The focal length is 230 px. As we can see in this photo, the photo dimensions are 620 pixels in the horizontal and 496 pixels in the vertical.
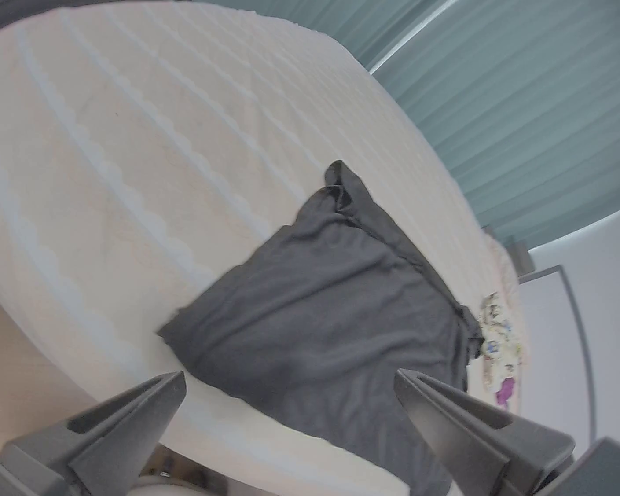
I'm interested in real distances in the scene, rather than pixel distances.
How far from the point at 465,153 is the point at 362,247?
1583 mm

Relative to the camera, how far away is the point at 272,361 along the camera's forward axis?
16.3cm

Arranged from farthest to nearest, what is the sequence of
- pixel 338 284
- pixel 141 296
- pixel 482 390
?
pixel 482 390 → pixel 338 284 → pixel 141 296

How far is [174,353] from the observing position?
0.126 m

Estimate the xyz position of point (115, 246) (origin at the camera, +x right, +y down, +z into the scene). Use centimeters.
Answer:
(-13.4, -0.3, 12.6)

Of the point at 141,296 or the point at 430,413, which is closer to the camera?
the point at 430,413

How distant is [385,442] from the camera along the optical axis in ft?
0.665

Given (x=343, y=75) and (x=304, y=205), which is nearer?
(x=304, y=205)

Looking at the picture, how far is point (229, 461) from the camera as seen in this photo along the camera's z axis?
0.120 metres

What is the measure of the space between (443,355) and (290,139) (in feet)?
1.434

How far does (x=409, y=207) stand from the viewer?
490mm

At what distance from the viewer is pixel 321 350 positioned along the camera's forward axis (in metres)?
0.197

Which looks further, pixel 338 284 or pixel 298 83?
pixel 298 83

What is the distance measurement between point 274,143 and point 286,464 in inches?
13.52

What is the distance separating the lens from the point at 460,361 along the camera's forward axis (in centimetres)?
38.2

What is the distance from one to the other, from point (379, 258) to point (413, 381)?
242 millimetres

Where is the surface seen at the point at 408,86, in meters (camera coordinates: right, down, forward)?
(0.644, -1.033, 1.245)

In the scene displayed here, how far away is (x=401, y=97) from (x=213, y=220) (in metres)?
1.632

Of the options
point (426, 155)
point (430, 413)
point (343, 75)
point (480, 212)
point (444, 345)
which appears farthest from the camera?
point (480, 212)

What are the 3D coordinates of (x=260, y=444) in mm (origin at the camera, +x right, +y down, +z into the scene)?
(-35, 150, 135)

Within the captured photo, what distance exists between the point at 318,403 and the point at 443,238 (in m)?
0.579

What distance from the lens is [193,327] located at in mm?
135

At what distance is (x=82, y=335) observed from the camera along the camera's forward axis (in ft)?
0.307
